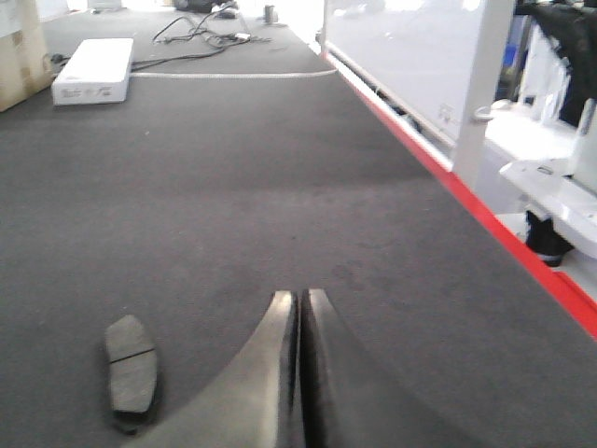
The spot at pixel (447, 277) and the spot at pixel (389, 37) differ in depth, and the closer of them is the spot at pixel (447, 277).
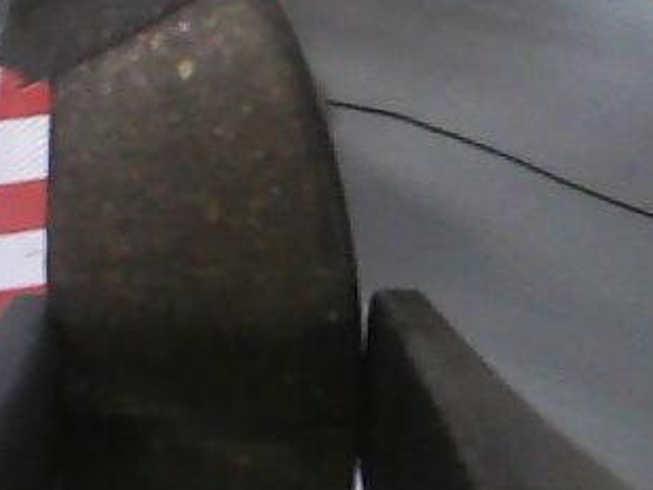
The spot at pixel (423, 450) and the spot at pixel (237, 292) differ in depth, and the closer of them is the spot at pixel (423, 450).
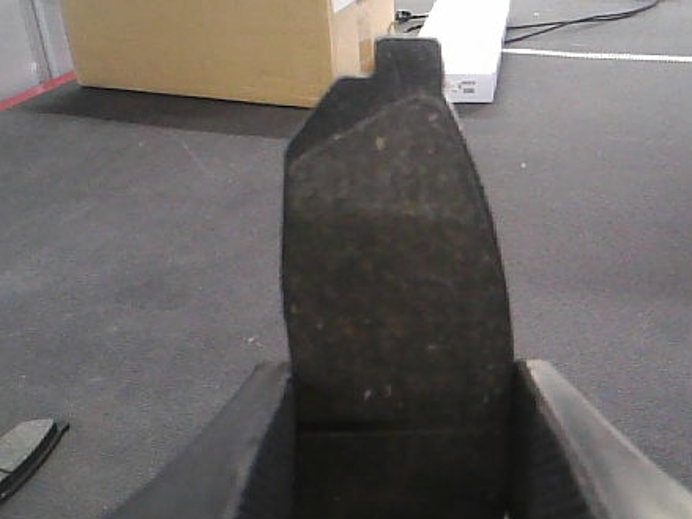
The spot at pixel (224, 171) and the spot at pixel (571, 196) differ in depth, and the closer of them is the spot at pixel (571, 196).
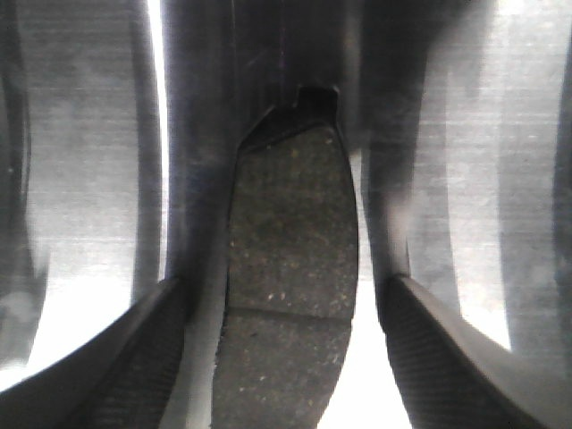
The spot at pixel (416, 325) and the spot at pixel (396, 158) differ in depth, and the closer of them is the spot at pixel (416, 325).
